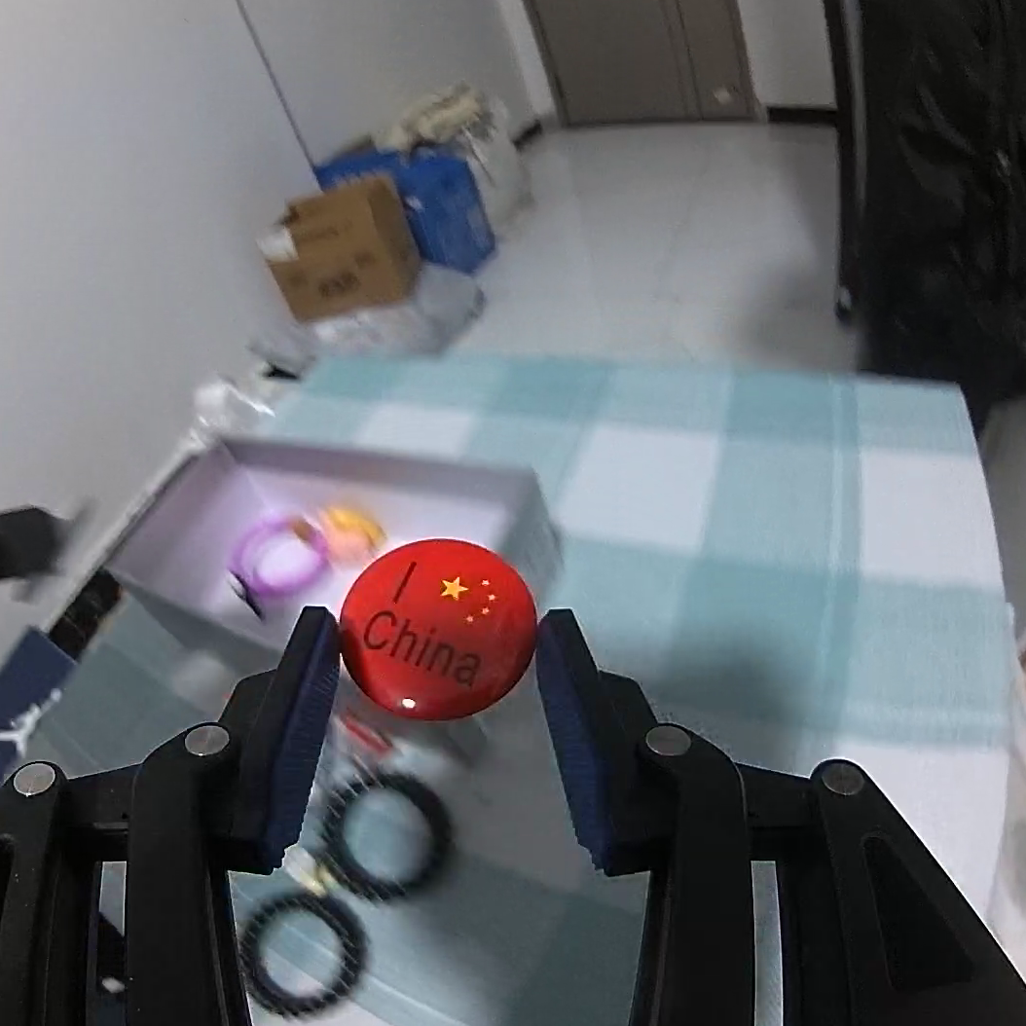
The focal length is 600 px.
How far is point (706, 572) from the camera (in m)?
0.230
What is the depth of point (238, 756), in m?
0.075
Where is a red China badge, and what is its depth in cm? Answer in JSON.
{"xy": [440, 642], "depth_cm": 12.1}
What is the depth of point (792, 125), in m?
1.702
